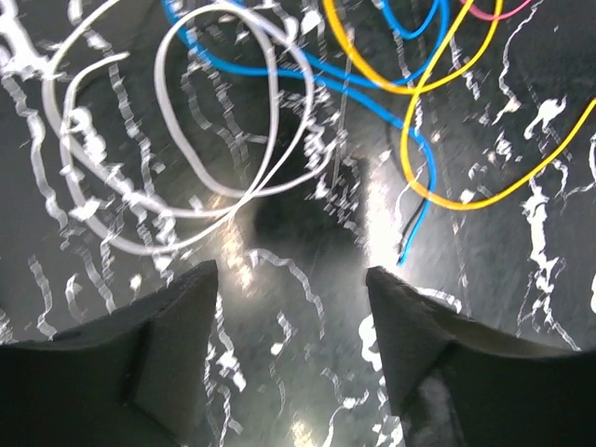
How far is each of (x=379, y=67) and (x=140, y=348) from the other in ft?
0.532

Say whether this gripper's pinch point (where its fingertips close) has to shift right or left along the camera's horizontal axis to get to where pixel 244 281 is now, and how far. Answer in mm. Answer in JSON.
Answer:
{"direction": "left", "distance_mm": 29}

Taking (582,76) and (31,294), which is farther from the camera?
(31,294)

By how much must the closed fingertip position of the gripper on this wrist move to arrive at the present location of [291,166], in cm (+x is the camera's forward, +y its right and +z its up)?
(3.9, -0.2, 5.1)

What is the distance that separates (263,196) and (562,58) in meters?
0.161

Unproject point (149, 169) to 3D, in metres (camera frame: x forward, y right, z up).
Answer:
(0.192, -0.079, 0.030)

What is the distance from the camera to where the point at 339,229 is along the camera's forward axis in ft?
0.642

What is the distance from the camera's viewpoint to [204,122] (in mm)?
185

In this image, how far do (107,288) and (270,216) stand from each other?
105 mm

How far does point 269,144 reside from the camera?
18.6cm

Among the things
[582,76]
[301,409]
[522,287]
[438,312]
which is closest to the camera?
[438,312]

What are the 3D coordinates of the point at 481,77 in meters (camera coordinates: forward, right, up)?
(0.175, 0.089, 0.073)

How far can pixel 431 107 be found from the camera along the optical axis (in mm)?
179

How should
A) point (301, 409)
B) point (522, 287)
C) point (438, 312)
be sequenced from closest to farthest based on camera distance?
point (438, 312), point (522, 287), point (301, 409)

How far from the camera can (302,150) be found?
0.612ft

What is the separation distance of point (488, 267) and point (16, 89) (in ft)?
0.873

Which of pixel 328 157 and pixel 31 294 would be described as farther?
pixel 31 294

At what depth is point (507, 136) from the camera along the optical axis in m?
0.181

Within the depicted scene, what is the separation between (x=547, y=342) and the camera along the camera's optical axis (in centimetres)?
20.7

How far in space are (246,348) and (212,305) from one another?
89 mm

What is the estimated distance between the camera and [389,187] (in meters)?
0.189

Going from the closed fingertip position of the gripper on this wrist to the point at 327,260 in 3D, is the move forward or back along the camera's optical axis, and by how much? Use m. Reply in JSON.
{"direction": "forward", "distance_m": 0.051}

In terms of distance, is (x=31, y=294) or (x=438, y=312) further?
(x=31, y=294)

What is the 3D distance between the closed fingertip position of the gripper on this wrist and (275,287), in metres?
0.059

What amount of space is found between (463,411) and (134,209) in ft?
0.596

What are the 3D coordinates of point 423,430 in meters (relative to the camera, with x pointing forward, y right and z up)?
(0.090, 0.031, -0.051)

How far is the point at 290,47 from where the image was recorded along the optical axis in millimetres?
175
